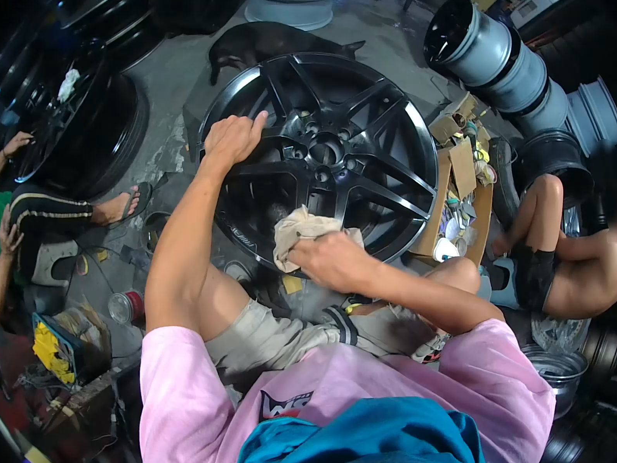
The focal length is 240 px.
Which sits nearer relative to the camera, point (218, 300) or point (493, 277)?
point (218, 300)

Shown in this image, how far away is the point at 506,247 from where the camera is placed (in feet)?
2.92

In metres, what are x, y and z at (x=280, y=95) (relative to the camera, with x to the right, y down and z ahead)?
(-0.058, -0.279, 0.432)

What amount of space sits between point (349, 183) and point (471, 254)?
0.68 metres

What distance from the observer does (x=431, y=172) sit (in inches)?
18.92

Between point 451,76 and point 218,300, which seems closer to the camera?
point 218,300

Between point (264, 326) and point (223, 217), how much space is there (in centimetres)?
20.4

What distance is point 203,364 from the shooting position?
0.20 m

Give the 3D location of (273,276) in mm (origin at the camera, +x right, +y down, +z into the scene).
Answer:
(-114, 145, 763)

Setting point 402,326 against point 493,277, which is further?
point 493,277

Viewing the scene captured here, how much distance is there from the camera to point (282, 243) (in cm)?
37.7

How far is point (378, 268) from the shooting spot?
1.113 ft

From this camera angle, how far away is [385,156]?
0.49 metres

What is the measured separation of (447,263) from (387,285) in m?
0.23

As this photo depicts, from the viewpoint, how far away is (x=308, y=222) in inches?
15.41

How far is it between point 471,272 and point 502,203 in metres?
0.90

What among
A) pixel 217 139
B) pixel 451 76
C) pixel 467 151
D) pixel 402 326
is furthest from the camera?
pixel 451 76

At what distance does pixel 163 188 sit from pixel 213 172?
1.810 feet

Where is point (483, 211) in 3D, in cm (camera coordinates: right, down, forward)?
(73.4, -9.1, 80.3)

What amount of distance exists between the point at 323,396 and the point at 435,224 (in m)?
0.72

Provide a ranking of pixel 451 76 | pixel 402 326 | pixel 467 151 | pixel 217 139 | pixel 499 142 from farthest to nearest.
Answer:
1. pixel 451 76
2. pixel 499 142
3. pixel 467 151
4. pixel 402 326
5. pixel 217 139

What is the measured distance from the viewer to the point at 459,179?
80.6 centimetres

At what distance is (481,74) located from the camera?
2.762 ft
